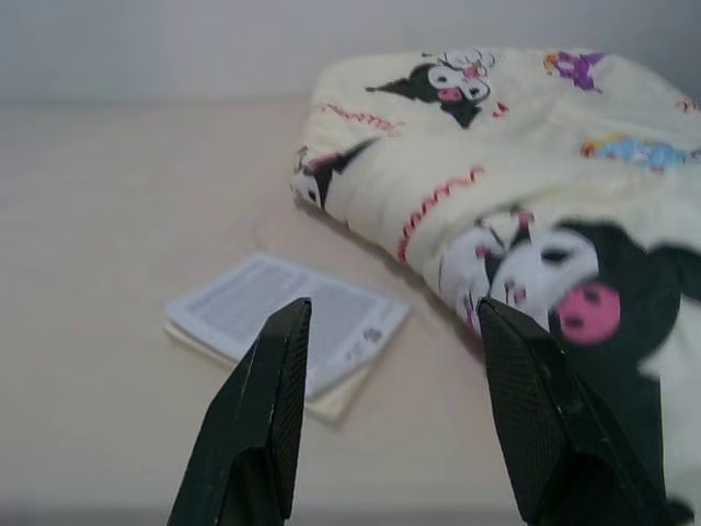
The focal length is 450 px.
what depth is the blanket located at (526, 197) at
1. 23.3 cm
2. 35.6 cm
2
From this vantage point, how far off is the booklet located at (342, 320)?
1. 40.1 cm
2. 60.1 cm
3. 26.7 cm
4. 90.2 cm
1
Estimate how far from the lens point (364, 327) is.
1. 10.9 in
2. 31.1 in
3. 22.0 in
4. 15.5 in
4
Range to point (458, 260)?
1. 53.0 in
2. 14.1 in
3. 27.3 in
2
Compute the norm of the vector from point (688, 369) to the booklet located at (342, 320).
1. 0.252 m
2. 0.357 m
1
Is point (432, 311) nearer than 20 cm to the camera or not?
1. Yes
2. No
2
